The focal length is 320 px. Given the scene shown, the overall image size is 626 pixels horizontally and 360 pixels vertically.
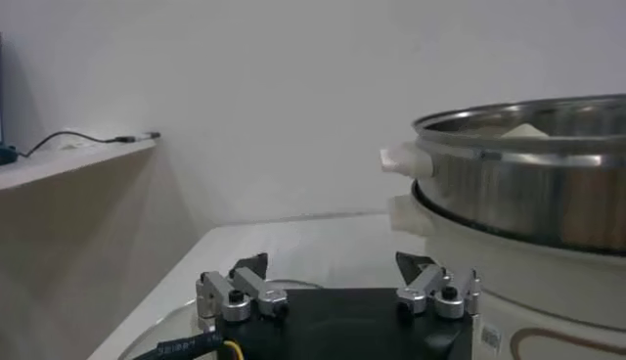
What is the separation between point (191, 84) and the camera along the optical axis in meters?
0.654

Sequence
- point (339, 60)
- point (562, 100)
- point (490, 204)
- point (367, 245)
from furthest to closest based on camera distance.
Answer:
point (339, 60)
point (367, 245)
point (562, 100)
point (490, 204)

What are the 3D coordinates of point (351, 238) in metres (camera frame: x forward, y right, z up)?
(0.589, 0.065, -0.101)

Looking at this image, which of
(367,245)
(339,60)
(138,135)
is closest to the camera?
(367,245)

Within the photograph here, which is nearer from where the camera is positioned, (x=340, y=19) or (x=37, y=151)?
(x=340, y=19)

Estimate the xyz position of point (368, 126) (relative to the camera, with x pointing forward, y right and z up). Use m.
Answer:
(0.641, 0.104, 0.112)

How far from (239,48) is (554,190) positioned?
0.584m

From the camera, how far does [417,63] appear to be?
0.599 meters

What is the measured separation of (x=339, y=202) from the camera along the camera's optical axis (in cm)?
69.2

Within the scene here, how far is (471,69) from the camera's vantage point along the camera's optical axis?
593mm

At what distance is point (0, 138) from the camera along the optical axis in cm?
66.0

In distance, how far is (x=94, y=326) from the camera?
33.75 inches

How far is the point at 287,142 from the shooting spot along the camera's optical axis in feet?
2.187

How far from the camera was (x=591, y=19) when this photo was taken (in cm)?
55.1

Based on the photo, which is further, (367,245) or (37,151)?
(37,151)

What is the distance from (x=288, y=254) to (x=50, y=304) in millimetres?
748

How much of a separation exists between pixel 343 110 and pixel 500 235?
0.454m

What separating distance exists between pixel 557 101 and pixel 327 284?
1.257 feet

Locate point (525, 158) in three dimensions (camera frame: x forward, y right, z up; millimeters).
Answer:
(205, 135, 15)

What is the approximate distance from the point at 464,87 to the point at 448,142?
0.417 m

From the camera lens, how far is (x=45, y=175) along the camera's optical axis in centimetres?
43.6

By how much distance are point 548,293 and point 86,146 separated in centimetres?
75.6

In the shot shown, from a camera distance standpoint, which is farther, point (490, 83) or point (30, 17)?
point (30, 17)
